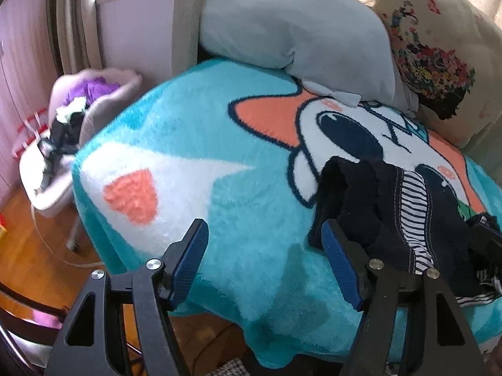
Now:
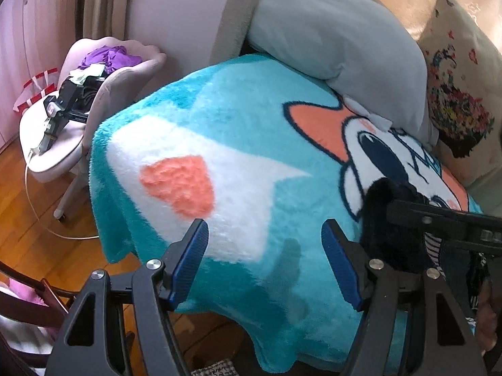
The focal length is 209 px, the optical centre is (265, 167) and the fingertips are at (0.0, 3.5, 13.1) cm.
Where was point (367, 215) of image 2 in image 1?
[324, 200]
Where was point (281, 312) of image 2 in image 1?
[236, 306]
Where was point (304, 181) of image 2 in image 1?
[246, 174]
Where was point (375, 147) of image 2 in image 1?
[340, 125]
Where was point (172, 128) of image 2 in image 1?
[126, 148]
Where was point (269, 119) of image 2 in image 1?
[213, 121]
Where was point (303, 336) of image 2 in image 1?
[269, 330]
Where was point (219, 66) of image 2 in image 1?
[171, 81]
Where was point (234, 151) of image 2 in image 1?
[178, 158]
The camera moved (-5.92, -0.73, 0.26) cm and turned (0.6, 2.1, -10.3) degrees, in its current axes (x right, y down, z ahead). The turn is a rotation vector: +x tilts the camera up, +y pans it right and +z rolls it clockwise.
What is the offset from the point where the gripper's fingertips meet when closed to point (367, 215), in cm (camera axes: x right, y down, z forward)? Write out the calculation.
Match in image 1: (324, 200)
Lens distortion: too large to triangulate
Estimated depth ≈ 17.0 cm
Right of the camera ≈ 9.3 cm
Down from the camera ≈ 4.4 cm
Offset = (right, down, depth) − fingertips = (9.3, 4.4, 17.0) − (0.0, 3.5, 13.1) = (9.3, 0.9, 3.9) cm
Would closing now pinch that exact spot? no
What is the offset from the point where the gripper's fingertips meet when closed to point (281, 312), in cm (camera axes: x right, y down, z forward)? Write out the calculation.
Match in image 1: (236, 306)
Lens distortion: too large to triangulate
Estimated depth ≈ 12.3 cm
Right of the camera ≈ 1.2 cm
Down from the camera ≈ 10.5 cm
Offset = (right, down, depth) − fingertips = (1.2, 10.5, 12.3) − (0.0, 3.5, 13.1) = (1.2, 7.0, -0.8) cm
Would closing now pinch that exact spot? no
